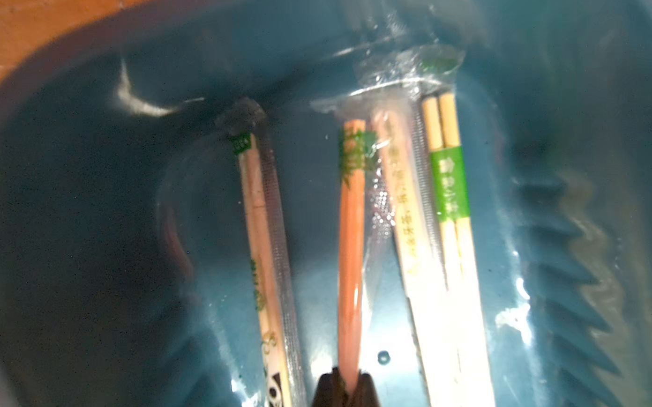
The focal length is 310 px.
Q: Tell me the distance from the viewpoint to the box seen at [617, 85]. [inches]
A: 2.9 inches
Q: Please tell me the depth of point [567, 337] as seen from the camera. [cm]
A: 12.6 centimetres
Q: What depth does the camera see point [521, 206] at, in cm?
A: 12.5 centimetres
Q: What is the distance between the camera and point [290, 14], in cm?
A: 7.5 centimetres
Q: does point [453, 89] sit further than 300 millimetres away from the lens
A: No
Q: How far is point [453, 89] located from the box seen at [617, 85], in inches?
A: 2.0 inches
